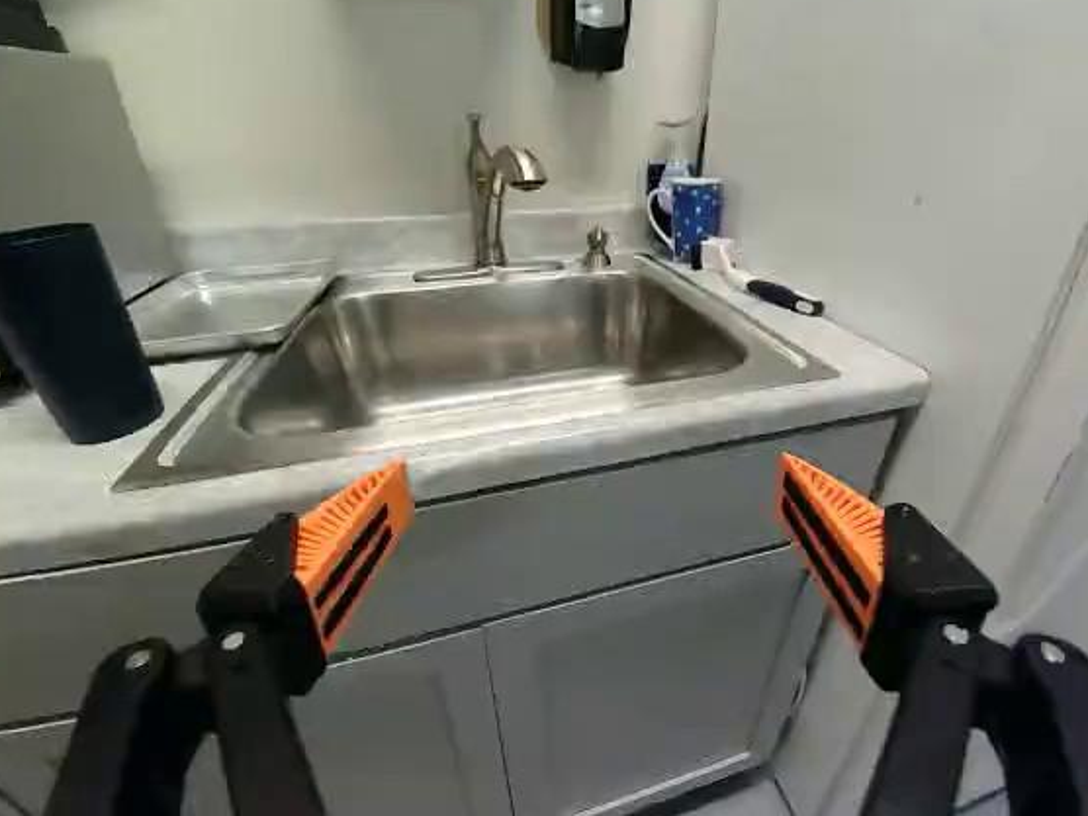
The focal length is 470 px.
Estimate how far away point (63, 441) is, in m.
0.385
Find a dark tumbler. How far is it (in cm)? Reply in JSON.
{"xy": [73, 374], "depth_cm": 35.8}
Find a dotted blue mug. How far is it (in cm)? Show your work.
Position in the image: (691, 198)
Endpoints: (683, 177), (683, 261)
Size in pixels = 261 − 177 = 84 px
Real size ≈ 14.3 cm
Distance from the camera = focal length × real size ÷ size in pixels = 470 × 14.3 ÷ 84 = 80.0 cm
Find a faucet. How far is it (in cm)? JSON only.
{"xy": [513, 165], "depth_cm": 59.0}
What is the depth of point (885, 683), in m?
0.117
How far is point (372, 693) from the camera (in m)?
0.436
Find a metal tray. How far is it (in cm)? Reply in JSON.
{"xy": [229, 308], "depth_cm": 66.8}
